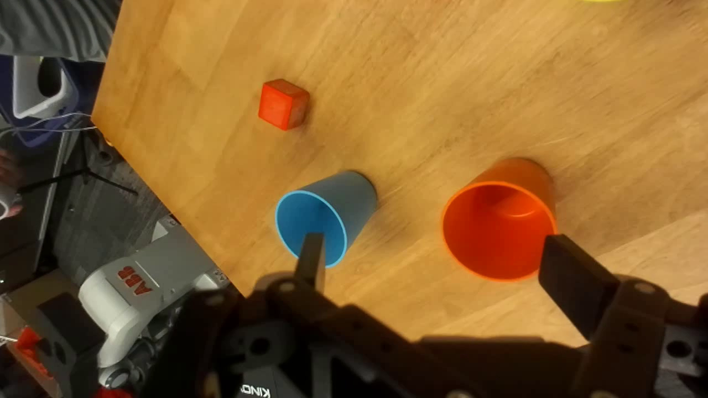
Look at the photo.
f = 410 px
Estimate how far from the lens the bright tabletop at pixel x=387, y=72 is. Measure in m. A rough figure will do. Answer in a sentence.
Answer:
From the viewpoint of this photo, the bright tabletop at pixel x=387, y=72 is 0.36 m away.
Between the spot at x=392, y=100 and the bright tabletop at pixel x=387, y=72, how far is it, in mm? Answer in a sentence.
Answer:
The 3D distance between the bright tabletop at pixel x=387, y=72 and the spot at x=392, y=100 comes to 24 mm.
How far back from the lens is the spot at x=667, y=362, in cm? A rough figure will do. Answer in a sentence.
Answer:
From the viewpoint of this photo, the spot at x=667, y=362 is 11 cm away.
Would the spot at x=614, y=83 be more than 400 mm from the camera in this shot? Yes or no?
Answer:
no
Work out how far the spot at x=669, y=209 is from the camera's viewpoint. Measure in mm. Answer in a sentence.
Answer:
Looking through the camera, the spot at x=669, y=209 is about 294 mm away.
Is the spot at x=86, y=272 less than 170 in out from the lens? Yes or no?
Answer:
yes
